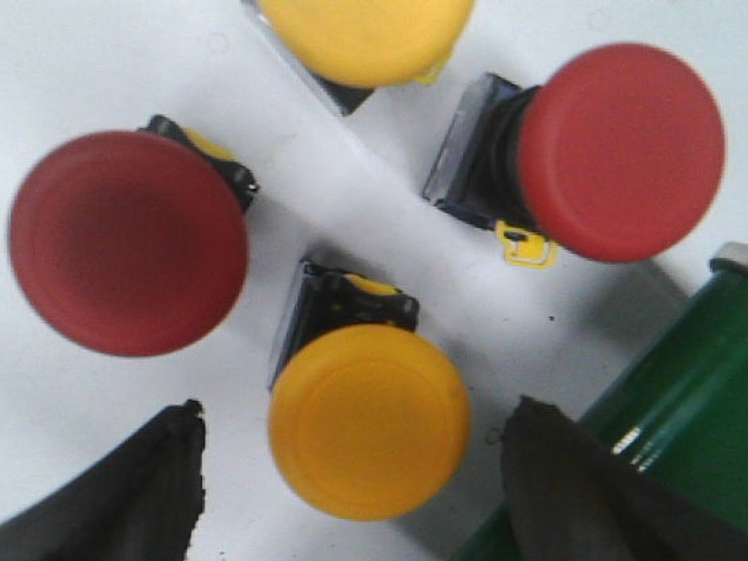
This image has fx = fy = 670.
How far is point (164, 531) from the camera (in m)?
0.09
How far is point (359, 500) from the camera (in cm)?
12.7
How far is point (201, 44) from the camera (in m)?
0.18
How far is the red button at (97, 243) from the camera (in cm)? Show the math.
Actual span ≈ 3.7 cm
Opposite edges: (10, 243), (246, 243)
Span in the image = 246 − 10 = 236 px
Depth = focal length × actual span ÷ span in the image = 670 × 3.7 ÷ 236 = 10.5 cm
